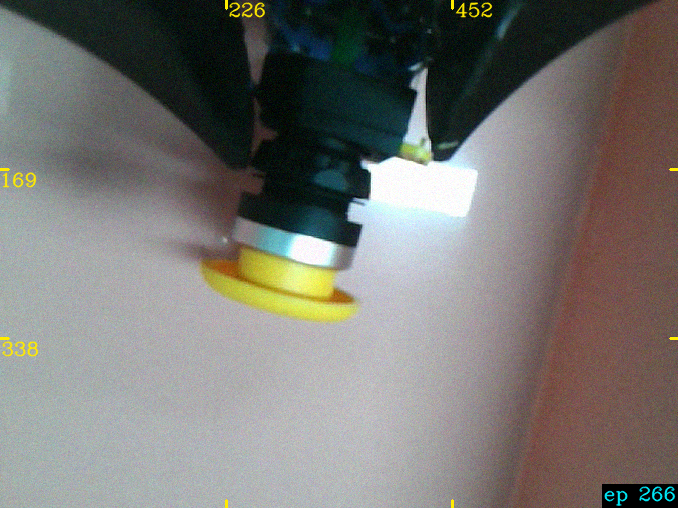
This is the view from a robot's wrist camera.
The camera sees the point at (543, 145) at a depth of sixteen centimetres.
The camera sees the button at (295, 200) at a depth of ten centimetres.
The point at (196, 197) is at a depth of fifteen centimetres.
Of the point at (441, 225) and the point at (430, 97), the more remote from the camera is the point at (441, 225).
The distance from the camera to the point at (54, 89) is fourteen centimetres.
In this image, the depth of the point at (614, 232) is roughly fifteen centimetres.
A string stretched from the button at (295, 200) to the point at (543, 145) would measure nine centimetres.
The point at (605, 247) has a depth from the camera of fifteen centimetres.
